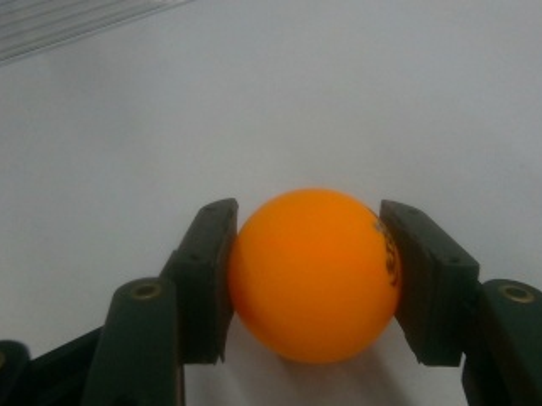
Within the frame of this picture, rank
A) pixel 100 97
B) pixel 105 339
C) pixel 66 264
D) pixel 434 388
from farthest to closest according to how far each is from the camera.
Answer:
pixel 100 97
pixel 66 264
pixel 434 388
pixel 105 339

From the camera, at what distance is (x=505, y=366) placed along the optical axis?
52 mm

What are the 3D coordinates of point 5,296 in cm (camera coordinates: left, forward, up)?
(8.6, 11.9, -3.0)

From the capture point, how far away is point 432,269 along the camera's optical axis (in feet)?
0.218

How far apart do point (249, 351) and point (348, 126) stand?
3.76 inches

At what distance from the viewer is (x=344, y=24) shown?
0.186 metres

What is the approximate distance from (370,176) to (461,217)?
1.39 inches

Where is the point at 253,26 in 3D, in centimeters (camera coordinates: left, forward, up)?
(0.9, 18.6, 9.0)

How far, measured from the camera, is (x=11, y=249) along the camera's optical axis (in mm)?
127

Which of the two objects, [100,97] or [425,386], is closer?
[425,386]

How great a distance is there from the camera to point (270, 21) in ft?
0.616

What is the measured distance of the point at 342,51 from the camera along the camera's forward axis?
0.175m

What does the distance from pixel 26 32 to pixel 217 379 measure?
192 millimetres

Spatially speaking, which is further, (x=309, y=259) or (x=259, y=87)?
(x=259, y=87)

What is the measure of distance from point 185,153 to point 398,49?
0.113 m

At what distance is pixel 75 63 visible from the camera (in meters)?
0.174

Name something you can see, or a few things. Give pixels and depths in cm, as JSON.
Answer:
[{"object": "orange ball", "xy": [314, 276], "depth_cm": 6.5}]

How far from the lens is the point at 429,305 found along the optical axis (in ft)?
0.219
